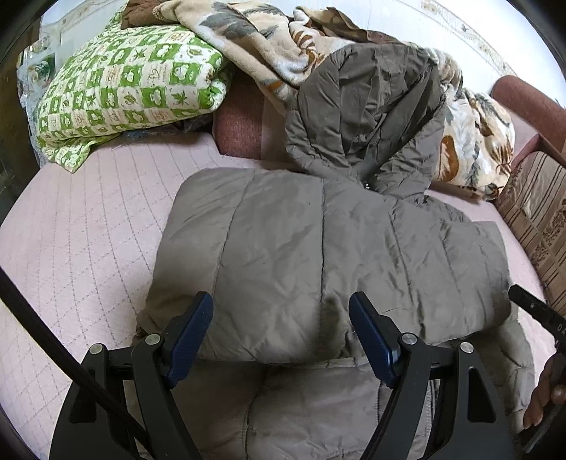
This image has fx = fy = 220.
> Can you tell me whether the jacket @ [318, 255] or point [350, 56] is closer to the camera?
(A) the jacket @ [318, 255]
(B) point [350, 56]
(A) the jacket @ [318, 255]
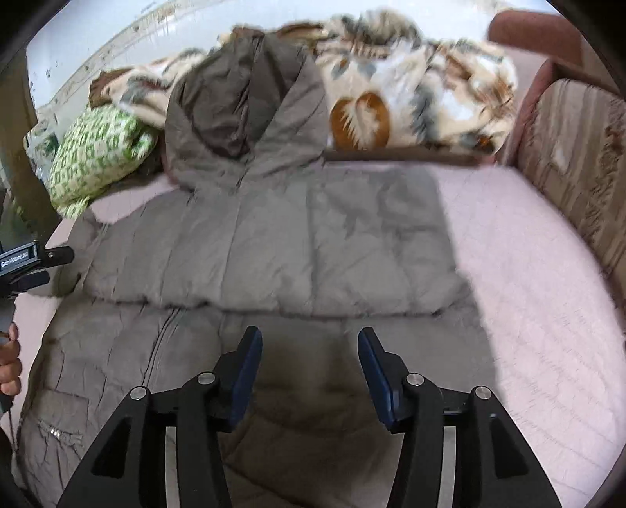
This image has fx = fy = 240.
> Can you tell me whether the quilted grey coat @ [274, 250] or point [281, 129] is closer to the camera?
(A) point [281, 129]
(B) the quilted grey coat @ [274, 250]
(B) the quilted grey coat @ [274, 250]
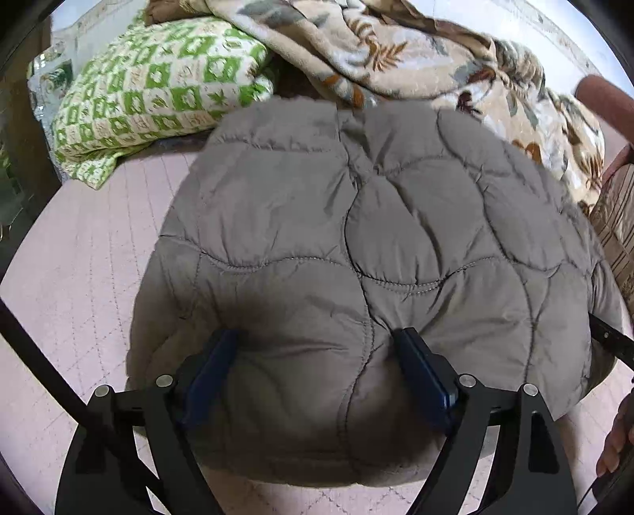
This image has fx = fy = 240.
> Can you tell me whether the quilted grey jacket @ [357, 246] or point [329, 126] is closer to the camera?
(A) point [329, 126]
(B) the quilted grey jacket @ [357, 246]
(B) the quilted grey jacket @ [357, 246]
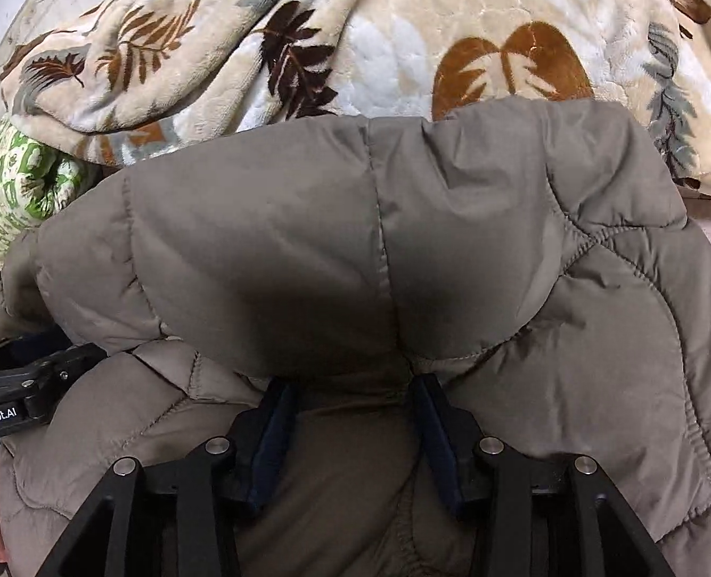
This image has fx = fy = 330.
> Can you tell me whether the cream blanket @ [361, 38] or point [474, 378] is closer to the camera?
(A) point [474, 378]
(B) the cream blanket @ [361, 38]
(A) point [474, 378]
